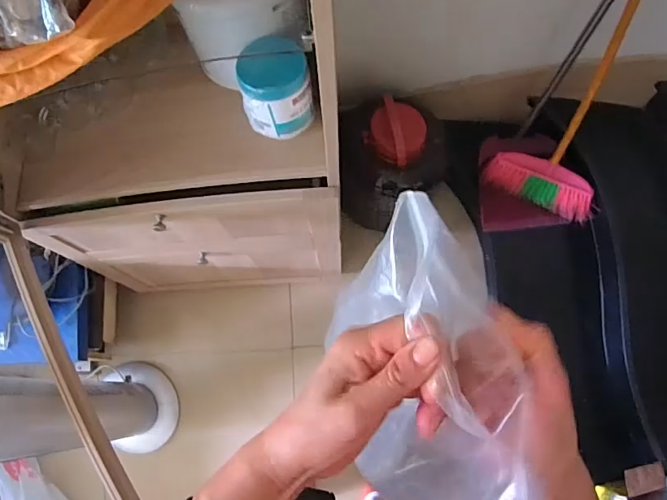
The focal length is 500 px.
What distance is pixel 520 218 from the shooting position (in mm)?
1529

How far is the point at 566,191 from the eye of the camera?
140.7 centimetres

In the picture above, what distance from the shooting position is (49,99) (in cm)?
77.0

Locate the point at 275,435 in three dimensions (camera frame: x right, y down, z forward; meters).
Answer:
(-0.034, 0.111, 0.285)

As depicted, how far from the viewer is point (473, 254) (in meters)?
1.586

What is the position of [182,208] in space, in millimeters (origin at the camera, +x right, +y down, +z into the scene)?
(-261, -76, 849)

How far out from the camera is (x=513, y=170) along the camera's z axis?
4.580ft

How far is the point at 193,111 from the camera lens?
0.856m

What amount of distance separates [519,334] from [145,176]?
0.741m

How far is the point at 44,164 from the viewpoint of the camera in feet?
2.789

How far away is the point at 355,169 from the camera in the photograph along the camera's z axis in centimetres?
131.5

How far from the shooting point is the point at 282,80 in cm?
66.6

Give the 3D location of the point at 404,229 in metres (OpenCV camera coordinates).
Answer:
(0.039, -0.012, 0.278)
